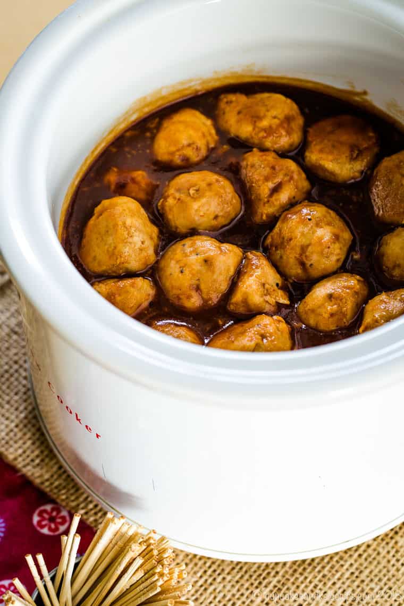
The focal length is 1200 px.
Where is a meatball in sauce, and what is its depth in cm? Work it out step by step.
Location: (255, 336)
Endpoints: (209, 341), (290, 333)
Size in the image = √((290 − 209)² + (341 − 333)²) = 81 px
True size ≈ 3.6 cm
Distance from the camera = focal length × true size / size in the image = 1200 × 3.6 / 81 = 53.3 cm
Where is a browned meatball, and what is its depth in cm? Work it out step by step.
Location: (308, 242)
Endpoints: (271, 260), (344, 224)
Size in the image = √((344 − 271)² + (260 − 224)²) = 81 px
True size ≈ 3.9 cm
Distance from the camera = focal length × true size / size in the image = 1200 × 3.9 / 81 = 57.8 cm
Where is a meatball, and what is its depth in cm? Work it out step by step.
Location: (198, 271)
Endpoints: (163, 290), (240, 248)
Size in the image = √((240 − 163)² + (290 − 248)²) = 88 px
True size ≈ 4.0 cm
Distance from the camera = focal length × true size / size in the image = 1200 × 4.0 / 88 = 54.5 cm
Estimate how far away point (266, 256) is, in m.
0.57
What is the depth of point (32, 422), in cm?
63.7
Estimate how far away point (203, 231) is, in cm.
58.1
